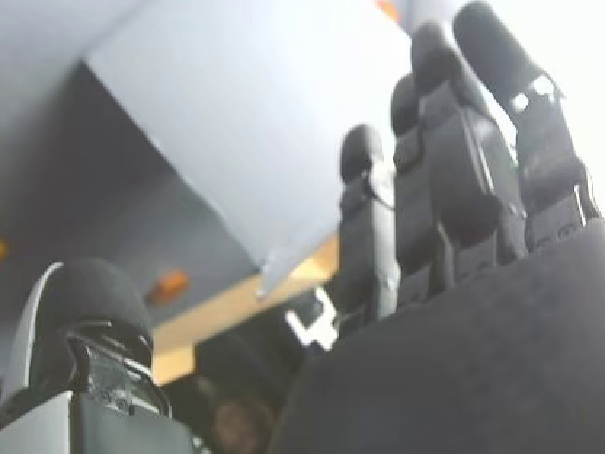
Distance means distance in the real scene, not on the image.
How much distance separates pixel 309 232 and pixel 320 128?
0.183ft

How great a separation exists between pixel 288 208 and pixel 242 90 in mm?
71

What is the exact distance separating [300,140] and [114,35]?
5.02 inches

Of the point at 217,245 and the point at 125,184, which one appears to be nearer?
the point at 125,184

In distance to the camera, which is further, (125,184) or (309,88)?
(125,184)

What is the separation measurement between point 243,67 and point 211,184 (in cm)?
6.7

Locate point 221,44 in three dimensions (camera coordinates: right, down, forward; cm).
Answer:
(-4.4, -10.2, 27.8)

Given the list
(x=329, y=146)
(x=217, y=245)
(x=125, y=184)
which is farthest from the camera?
(x=217, y=245)

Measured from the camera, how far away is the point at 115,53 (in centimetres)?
29.3

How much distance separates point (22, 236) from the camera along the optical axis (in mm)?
403

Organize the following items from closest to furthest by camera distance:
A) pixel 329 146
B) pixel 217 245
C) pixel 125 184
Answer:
pixel 329 146 → pixel 125 184 → pixel 217 245

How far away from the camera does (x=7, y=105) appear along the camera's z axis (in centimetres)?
29.7

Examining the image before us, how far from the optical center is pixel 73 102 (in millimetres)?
324

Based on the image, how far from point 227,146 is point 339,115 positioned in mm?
62

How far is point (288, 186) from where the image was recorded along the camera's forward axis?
25.7 centimetres

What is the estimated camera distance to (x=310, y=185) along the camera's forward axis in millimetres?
254

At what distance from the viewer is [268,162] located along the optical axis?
0.261 m

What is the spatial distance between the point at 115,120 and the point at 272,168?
0.512 feet

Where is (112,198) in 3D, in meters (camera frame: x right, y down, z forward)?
(-0.157, -0.024, 0.440)

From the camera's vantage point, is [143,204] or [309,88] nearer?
[309,88]

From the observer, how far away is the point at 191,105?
0.906 feet

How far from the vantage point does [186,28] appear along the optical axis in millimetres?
284

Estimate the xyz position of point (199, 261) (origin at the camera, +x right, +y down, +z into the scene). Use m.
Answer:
(-0.137, 0.047, 0.694)
